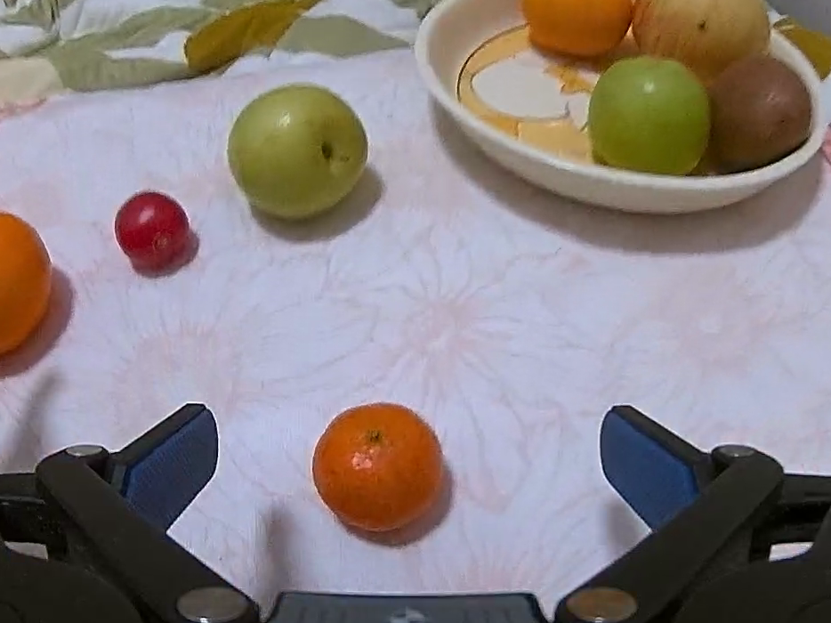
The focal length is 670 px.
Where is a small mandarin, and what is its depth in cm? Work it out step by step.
Pixel: (378, 467)
Edge pixels: (319, 497), (438, 441)
Apparent size = sqrt((438 - 319)**2 + (497 - 441)**2) = 132 px
True size ~ 3.6 cm
Depth = focal length * true size / apparent size = 670 * 3.6 / 132 = 18.3 cm
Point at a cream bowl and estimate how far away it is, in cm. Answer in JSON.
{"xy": [485, 127], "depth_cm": 25.0}
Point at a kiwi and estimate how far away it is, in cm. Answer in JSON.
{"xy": [761, 111], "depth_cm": 23.6}
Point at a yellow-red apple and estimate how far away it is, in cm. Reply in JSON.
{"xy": [700, 13], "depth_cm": 27.5}
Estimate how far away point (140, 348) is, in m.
0.230
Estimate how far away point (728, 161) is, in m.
0.252
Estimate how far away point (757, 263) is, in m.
0.240
